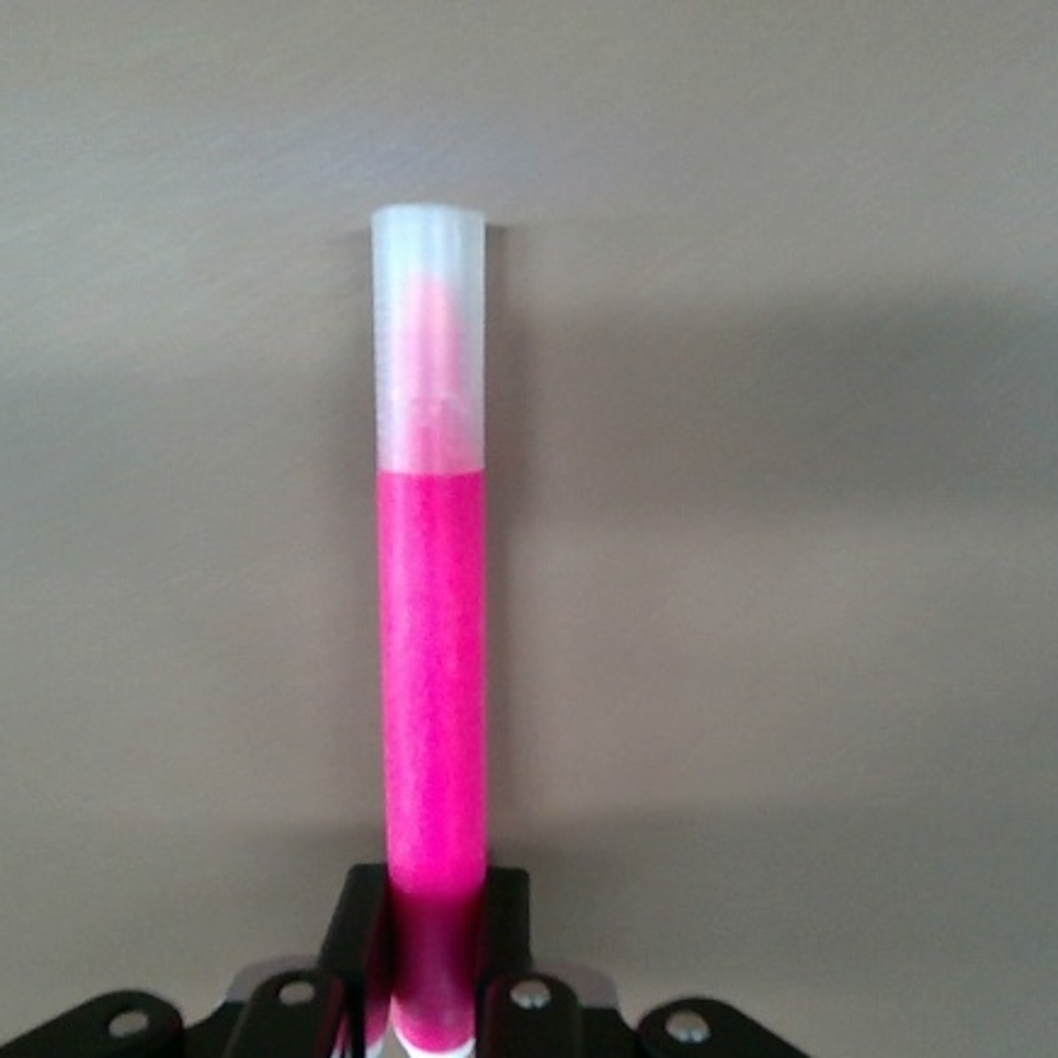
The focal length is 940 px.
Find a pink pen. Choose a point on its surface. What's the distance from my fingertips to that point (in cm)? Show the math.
Where the fingertips would meet: at (444, 928), depth ≈ 16.4 cm
Pink pen: at (428, 243), depth ≈ 12.3 cm
Forward = object depth - fingertip depth = 12.3 - 16.4 = -4.1 cm
Right of the fingertips ≈ 0.1 cm
Down from the fingertips ≈ -10.5 cm
Distance = √(forward² + right² + down²) = √((-4.1)² + 0.1² + (-10.5)²) = 11.3 cm
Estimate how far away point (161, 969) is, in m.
0.178
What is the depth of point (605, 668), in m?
0.151
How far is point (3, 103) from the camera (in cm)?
13.6
